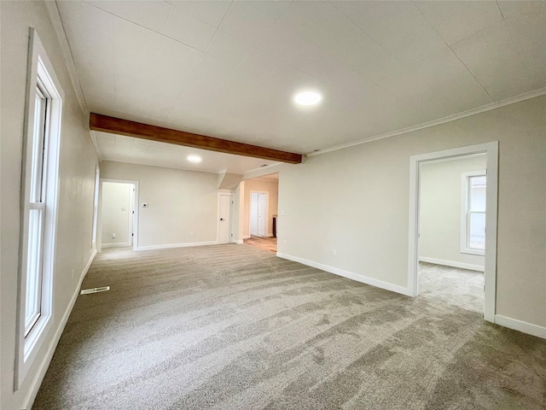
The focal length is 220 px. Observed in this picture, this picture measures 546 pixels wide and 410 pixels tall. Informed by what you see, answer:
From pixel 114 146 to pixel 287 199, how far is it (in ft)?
12.8

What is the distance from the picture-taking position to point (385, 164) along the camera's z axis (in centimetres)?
364

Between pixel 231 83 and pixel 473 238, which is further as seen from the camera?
pixel 473 238

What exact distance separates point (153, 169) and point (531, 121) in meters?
7.50

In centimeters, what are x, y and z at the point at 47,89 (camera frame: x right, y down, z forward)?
(-162, -83, 161)

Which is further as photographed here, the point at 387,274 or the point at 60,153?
the point at 387,274

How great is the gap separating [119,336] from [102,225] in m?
5.95

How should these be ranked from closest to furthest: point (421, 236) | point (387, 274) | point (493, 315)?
point (493, 315) < point (387, 274) < point (421, 236)

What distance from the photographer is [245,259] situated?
5480 mm

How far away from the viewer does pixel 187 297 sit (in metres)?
3.08

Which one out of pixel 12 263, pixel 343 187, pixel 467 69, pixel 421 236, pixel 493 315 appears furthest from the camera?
pixel 421 236

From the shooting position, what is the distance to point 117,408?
1365mm

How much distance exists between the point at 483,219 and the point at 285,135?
15.5 feet

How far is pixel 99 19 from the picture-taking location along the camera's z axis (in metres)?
1.47

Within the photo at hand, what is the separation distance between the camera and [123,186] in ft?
23.4

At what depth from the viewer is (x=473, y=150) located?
2725 millimetres

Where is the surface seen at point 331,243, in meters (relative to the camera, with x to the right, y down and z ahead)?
(1.17, 0.76, 4.49)

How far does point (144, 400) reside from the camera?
1.43 m

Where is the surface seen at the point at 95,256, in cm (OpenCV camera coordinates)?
(-424, 124, 538)

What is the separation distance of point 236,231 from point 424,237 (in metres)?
5.58

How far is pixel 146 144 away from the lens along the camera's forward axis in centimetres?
438

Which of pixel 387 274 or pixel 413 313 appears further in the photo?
pixel 387 274

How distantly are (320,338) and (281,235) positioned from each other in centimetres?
368
